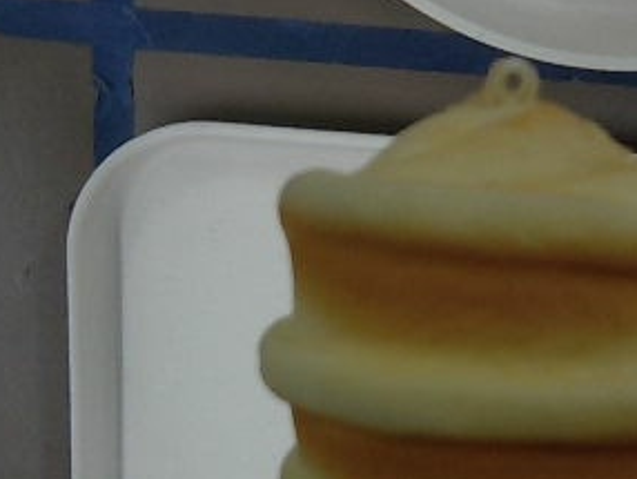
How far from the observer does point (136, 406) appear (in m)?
0.289

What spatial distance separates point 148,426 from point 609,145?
196 millimetres

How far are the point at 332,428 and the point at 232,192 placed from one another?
167 mm

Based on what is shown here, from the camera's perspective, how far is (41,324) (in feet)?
0.936

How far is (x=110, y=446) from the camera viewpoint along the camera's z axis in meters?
0.290

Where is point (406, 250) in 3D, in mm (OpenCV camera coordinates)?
(9, 1, 107)

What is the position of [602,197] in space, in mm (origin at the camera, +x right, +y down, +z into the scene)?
(30, -5, 109)

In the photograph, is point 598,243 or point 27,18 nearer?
point 598,243

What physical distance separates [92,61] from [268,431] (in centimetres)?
10.8

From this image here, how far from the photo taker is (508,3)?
249mm

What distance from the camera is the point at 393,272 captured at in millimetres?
108

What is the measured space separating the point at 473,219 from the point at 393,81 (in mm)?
168

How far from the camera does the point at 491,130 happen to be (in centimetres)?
11.6

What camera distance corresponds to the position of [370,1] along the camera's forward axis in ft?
0.863

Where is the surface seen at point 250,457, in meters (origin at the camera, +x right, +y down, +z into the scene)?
(-0.019, 0.061, 0.292)

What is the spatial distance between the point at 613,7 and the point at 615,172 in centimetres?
15.1

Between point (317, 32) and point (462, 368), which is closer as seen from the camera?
point (462, 368)

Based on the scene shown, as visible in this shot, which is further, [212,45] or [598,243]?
[212,45]

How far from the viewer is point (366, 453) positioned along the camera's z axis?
0.357 feet

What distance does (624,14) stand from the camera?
0.250 metres
